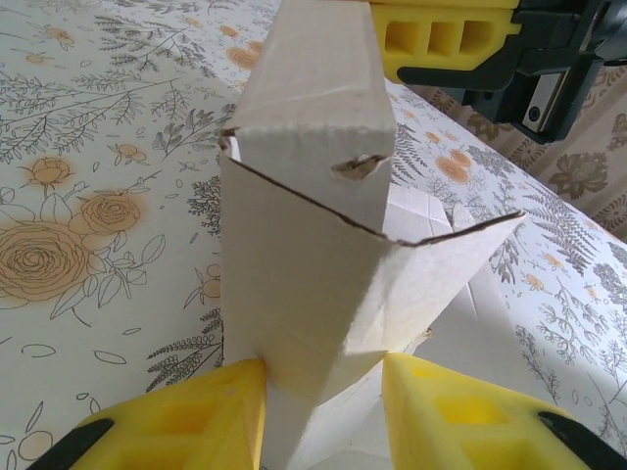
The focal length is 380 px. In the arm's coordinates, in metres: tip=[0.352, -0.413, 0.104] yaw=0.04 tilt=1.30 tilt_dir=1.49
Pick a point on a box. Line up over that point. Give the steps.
Box: pixel (313, 255)
Going straight down, the gripper lands at: (324, 375)
Offset right in the image ≈ -0.020 m
Offset up in the image ≈ -0.004 m
Image right, in the arm's axes = (cos(yaw), sin(yaw)) = (cos(0.04), sin(0.04)) = (0.999, 0.040)
Image up, in the arm's axes = (-sin(yaw), cos(yaw)) = (-0.040, 0.999)
Move = offset right · image right + offset up · image up = -0.020 · (0.999, 0.040) + (-0.004) · (-0.040, 0.999) = (-0.020, -0.005) m
New position = tip + move = (0.352, -0.413) + (-0.020, -0.005) = (0.332, -0.418) m
Length of the move = √((-0.020)² + (-0.005)²) = 0.021 m
Lined up before the move (within 0.02 m)? 0.021 ≥ 0.02, so no
